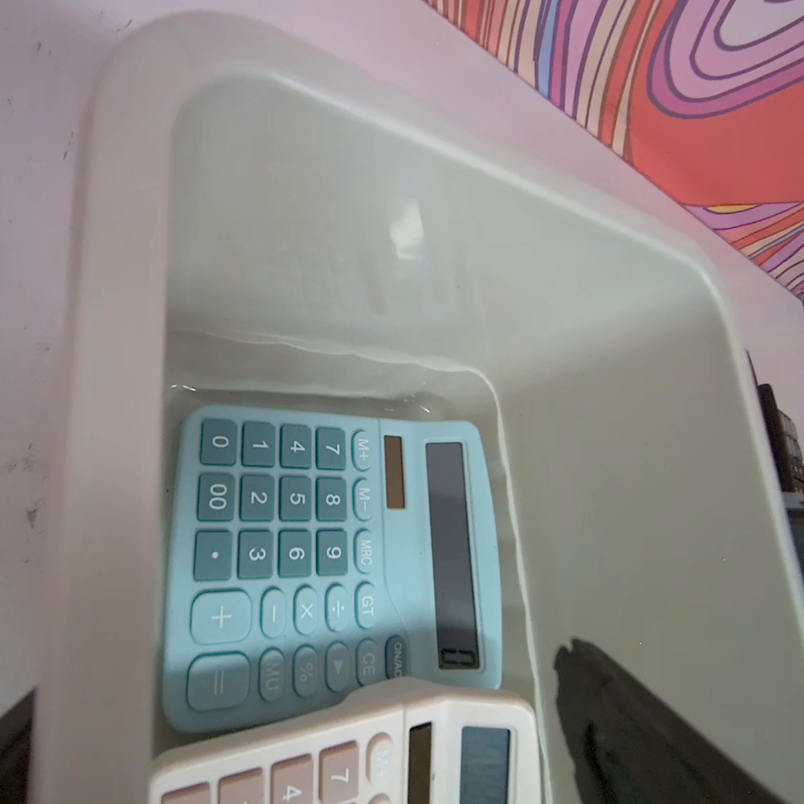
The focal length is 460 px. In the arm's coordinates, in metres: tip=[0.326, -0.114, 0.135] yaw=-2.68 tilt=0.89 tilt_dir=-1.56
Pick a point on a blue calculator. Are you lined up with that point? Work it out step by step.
Blue calculator: pixel (331, 588)
Going straight down, the gripper lands at: (231, 626)
Offset right in the picture ≈ 0.042 m
Offset up in the picture ≈ 0.009 m
Picture right, in the arm's axes = (cos(yaw), sin(yaw)) = (cos(-2.68), sin(-2.68)) = (-0.895, -0.445)
Picture up, in the arm's axes = (-sin(yaw), cos(yaw)) = (0.445, -0.895)
Move = offset right × picture right + offset up × picture up = 0.042 × (-0.895, -0.445) + 0.009 × (0.445, -0.895) = (-0.034, -0.027) m
Target = tip + move = (0.326, -0.114) + (-0.034, -0.027) = (0.292, -0.141) m
Distance to move = √((-0.034)² + (-0.027)²) = 0.043 m
Lined up (within 0.02 m)? 0.043 ≥ 0.02, so no
